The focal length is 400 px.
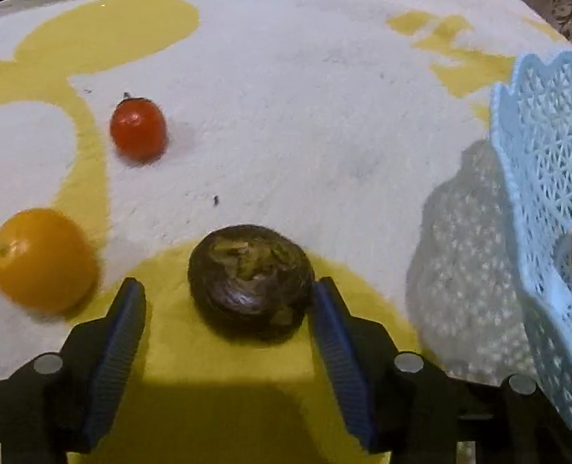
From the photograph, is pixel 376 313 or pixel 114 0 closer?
pixel 376 313

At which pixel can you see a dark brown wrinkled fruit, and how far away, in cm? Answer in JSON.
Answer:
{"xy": [249, 281], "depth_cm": 11.7}

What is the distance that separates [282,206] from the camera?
0.514 feet

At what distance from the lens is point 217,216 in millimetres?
155

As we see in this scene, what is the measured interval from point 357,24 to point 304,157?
122 mm

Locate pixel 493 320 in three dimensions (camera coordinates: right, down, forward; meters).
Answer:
(0.074, 0.033, 0.126)

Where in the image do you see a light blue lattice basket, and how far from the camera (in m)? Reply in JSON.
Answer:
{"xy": [553, 126], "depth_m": 0.140}

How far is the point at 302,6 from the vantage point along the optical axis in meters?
0.25

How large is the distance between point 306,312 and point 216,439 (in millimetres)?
50

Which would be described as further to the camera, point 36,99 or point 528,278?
point 36,99

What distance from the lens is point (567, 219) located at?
0.14m

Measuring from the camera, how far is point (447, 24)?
222 mm

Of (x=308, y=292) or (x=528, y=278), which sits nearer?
(x=528, y=278)

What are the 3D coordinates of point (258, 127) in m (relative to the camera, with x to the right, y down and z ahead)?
(-0.013, -0.049, 0.182)

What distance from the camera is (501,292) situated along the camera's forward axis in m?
0.13

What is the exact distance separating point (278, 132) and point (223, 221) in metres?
0.05

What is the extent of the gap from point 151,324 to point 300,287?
0.05m

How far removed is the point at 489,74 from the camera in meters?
0.20

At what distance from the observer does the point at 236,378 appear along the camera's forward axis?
120 millimetres
